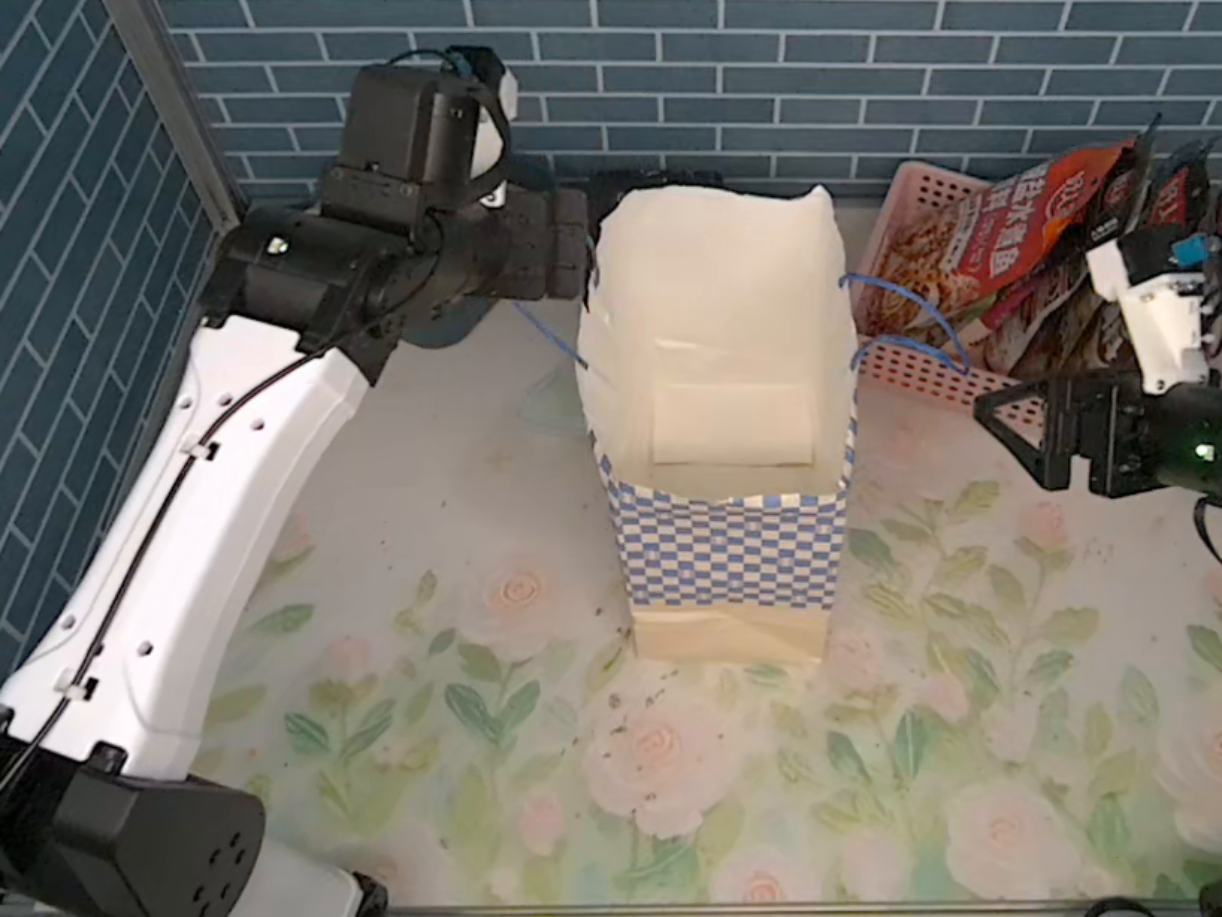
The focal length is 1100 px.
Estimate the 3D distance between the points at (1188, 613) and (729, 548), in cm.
44.5
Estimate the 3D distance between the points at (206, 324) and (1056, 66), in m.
0.912
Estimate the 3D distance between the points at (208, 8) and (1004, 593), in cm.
92.7
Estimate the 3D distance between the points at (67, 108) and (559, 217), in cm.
57.5
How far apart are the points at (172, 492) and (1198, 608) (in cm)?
83.0
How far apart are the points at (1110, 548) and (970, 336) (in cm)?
22.7
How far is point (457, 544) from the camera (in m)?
0.977
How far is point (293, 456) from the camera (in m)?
0.475
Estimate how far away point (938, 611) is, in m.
0.934
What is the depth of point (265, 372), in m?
0.459
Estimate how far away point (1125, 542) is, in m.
0.977
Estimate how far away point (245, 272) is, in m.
0.485
